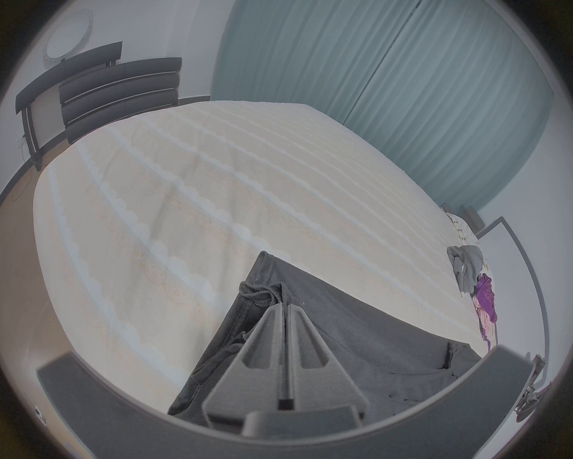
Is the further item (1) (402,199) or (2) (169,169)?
(1) (402,199)

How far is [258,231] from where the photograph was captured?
186 millimetres

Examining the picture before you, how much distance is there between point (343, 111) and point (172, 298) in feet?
5.256

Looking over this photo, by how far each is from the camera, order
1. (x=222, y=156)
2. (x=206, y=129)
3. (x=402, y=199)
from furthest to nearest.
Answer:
(x=402, y=199) → (x=206, y=129) → (x=222, y=156)

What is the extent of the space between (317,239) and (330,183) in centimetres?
16.7

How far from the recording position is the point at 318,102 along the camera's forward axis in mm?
1137

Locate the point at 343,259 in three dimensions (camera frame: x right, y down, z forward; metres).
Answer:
(0.083, 0.042, 0.212)

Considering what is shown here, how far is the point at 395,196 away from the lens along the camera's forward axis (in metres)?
0.474

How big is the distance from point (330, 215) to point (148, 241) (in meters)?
0.256

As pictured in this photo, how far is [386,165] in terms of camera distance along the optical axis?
74.0 cm

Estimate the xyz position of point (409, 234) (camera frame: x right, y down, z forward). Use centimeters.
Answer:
(33.5, 1.2, 35.1)

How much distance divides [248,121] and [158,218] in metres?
0.374

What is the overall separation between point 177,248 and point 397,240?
15.71 inches

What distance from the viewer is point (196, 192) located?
0.182 metres

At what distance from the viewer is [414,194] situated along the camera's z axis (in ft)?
2.234

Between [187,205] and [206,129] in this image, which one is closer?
[187,205]

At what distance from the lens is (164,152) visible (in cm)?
20.1

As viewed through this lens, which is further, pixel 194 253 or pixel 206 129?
pixel 206 129

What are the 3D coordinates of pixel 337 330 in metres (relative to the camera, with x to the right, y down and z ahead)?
(0.055, 0.107, 0.142)

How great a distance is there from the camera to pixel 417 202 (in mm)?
598

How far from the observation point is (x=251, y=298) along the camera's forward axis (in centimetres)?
12.6

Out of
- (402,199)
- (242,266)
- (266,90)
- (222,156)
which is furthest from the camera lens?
(266,90)

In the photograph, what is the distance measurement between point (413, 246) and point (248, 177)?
41.3cm
